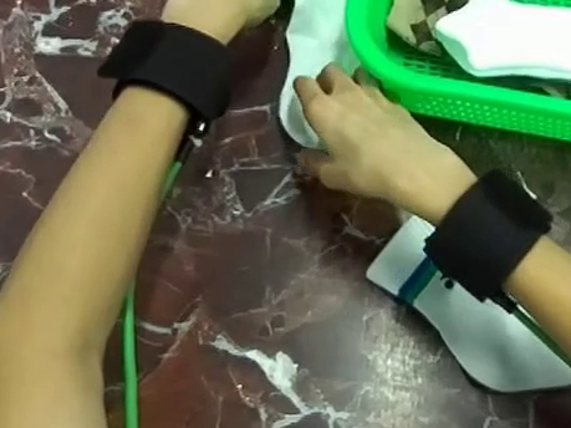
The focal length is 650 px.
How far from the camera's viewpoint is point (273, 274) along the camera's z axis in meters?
0.508

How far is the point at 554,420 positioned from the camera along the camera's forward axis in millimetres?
466

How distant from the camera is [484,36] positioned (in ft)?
1.695

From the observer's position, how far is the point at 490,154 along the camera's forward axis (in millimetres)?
532

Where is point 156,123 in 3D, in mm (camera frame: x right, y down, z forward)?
(-77, -56, 415)

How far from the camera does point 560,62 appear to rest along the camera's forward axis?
50.3 cm

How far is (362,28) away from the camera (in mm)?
476

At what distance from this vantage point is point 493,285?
38.0 centimetres

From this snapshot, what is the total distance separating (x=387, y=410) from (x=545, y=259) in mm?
166

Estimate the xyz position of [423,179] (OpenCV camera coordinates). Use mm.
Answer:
(85, -21, 393)

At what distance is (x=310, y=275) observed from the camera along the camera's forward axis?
1.658ft

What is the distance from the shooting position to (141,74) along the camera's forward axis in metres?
0.430

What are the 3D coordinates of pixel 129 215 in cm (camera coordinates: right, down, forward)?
(-8.6, 0.0, 39.2)
